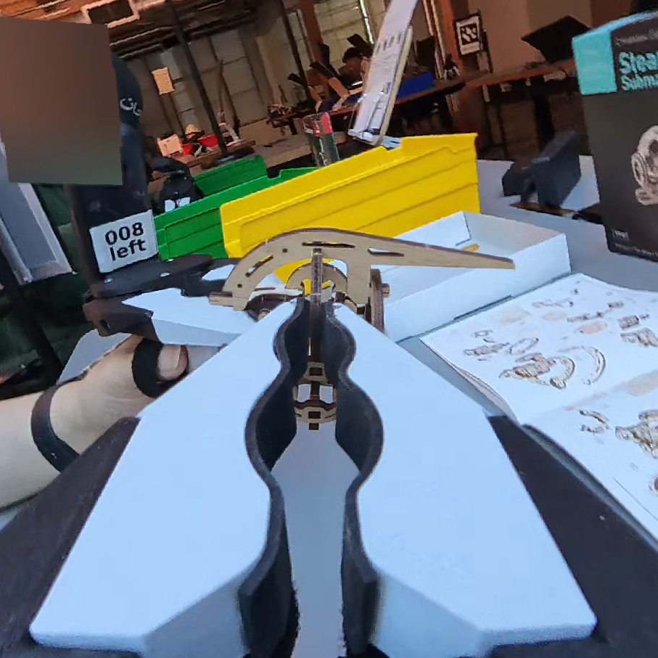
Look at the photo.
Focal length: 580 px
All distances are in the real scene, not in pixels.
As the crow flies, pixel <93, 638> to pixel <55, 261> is 33.9 inches.
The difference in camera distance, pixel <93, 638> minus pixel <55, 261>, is -30.3 inches.
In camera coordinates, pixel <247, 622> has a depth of 2.7 inches.
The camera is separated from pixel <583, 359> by 13.5 inches.
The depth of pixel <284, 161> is 79.9 inches.
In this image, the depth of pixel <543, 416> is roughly 12.6 inches.
